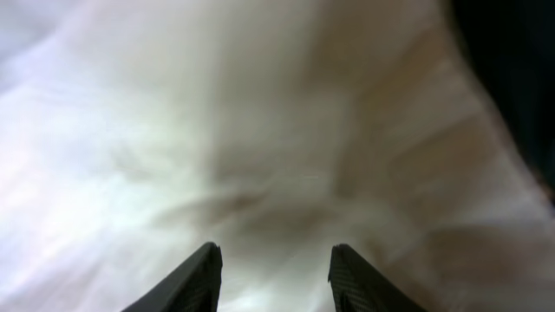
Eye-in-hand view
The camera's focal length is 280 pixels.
**Checking: how far is pixel (x=277, y=157) from my camera right now (inches)?**
~4.5 inches

**Would pixel (x=481, y=263) be more than 8.8 inches from the camera in this shot? Yes or no?**
No

**Which of pixel (x=297, y=113) and pixel (x=47, y=157) is at the front, depth-wise?**
Pixel (x=297, y=113)

**Measure how far pixel (x=297, y=113) and pixel (x=357, y=28) are from each other. I need it in inches.**
~1.4 inches

